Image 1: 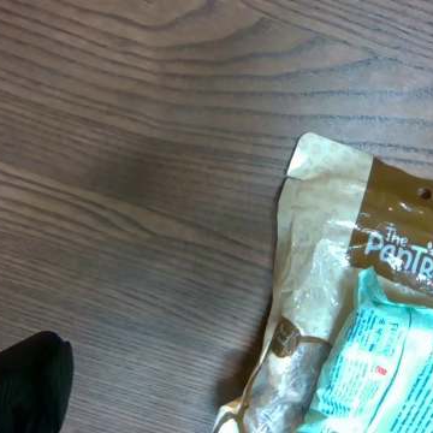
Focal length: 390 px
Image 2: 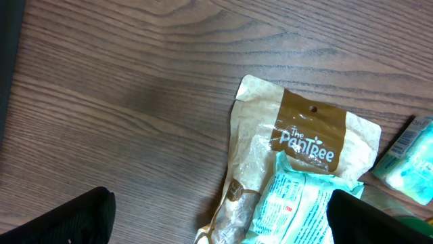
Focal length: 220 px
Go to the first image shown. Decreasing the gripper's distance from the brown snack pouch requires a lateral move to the right.
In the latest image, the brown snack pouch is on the right.
